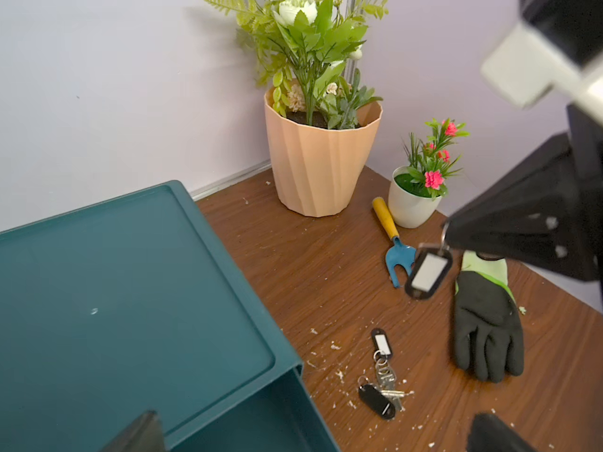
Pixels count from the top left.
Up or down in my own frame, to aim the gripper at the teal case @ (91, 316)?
Down.
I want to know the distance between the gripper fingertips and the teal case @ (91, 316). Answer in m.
Approx. 0.170 m.
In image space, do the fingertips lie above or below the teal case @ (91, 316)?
Below.
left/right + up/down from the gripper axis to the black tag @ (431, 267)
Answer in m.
Right by 0.083 m, then down by 0.030 m.
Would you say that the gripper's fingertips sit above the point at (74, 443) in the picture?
Yes.
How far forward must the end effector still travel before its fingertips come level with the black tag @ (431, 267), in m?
Approx. 0.129 m.
